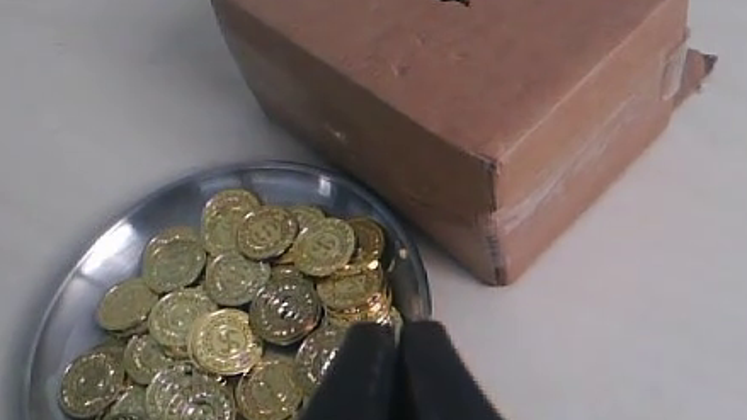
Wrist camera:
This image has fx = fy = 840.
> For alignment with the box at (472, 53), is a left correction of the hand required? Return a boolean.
False
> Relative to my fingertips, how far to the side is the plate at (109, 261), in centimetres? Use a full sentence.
The off-center distance of the plate from the gripper centerline is 15 centimeters to the left.
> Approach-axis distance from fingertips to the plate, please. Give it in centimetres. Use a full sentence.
The forward distance from the fingertips along the gripper's pointing direction to the plate is 31 centimeters.
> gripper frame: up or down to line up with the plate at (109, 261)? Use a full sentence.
In the tool frame, the vertical direction toward the plate at (109, 261) is down.
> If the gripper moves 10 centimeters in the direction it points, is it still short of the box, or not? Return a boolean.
True
